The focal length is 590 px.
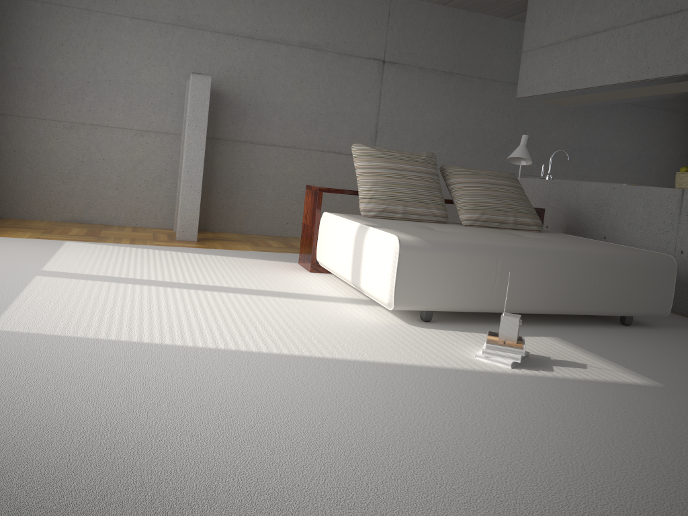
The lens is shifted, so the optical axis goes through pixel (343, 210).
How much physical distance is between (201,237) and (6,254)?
7.42 ft

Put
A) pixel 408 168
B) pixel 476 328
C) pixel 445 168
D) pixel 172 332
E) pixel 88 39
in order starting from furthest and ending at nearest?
pixel 88 39, pixel 445 168, pixel 408 168, pixel 476 328, pixel 172 332

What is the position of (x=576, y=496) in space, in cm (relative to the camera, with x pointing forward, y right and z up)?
(171, 67, -82)

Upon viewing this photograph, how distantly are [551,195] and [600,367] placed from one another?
11.8 feet

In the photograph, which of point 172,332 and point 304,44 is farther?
point 304,44

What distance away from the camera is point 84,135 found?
6502 mm

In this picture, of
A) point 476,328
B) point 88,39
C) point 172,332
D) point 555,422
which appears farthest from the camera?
point 88,39

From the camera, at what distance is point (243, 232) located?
7.16 m

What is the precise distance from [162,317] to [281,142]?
14.1ft

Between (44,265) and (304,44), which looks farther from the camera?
(304,44)

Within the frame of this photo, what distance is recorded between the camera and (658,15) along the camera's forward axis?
523 cm

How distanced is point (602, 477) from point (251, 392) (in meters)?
1.22

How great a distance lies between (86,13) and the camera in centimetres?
639

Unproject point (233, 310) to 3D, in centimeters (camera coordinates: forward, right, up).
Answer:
(344, -64, -58)

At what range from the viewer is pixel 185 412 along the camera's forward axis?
6.56ft

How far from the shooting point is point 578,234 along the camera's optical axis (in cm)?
596

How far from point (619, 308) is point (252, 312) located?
245cm

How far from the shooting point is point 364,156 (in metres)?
4.96

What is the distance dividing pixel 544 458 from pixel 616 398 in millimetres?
850

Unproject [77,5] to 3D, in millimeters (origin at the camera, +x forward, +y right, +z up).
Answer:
(6362, -2853, 2193)

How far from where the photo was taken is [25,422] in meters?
1.81

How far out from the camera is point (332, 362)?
106 inches

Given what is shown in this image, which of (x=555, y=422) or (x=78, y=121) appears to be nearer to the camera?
(x=555, y=422)
